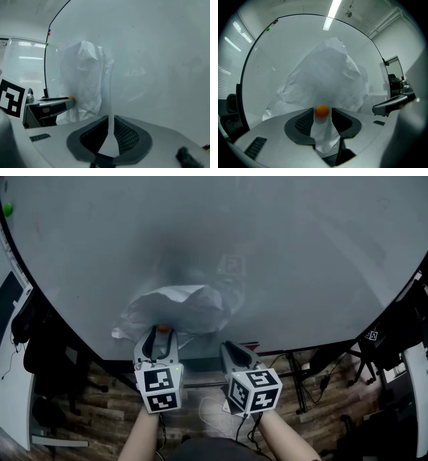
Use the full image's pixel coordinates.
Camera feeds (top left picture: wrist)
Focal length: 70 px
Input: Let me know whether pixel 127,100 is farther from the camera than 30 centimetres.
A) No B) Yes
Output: A)
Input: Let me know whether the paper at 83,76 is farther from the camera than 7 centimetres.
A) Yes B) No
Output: A)
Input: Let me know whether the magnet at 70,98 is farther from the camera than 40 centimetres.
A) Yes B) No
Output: B)
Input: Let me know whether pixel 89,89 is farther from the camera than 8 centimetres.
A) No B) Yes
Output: B)
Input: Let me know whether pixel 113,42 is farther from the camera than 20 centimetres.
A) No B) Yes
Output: A)
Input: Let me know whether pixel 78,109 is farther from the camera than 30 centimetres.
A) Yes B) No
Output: B)
